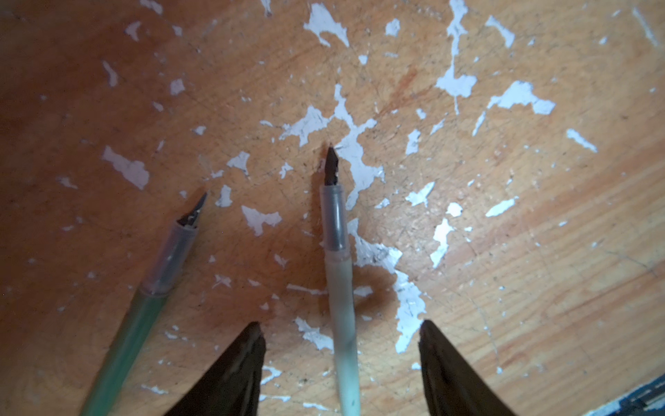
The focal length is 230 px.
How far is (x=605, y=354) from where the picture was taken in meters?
0.131

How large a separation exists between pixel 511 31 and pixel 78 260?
204mm

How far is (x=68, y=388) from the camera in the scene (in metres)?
0.108

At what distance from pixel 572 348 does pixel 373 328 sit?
113 millimetres

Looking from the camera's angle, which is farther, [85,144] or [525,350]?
[525,350]

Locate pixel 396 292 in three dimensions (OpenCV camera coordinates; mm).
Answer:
(29, 42, 114)

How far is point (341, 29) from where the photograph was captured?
0.092 m

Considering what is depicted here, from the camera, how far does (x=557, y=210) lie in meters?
0.114

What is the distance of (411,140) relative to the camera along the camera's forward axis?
0.334ft

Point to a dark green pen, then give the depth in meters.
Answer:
(144, 305), 0.094 meters

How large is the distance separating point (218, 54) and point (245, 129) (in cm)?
2.7

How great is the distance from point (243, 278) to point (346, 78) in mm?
93

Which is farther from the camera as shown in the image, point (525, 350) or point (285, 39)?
point (525, 350)

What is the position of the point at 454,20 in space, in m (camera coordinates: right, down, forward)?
(0.049, -0.069, 0.095)

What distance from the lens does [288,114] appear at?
0.096m

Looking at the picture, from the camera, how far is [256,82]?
93 millimetres

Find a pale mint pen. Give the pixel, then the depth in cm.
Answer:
[342, 288], 10.1 cm

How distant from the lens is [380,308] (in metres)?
0.114
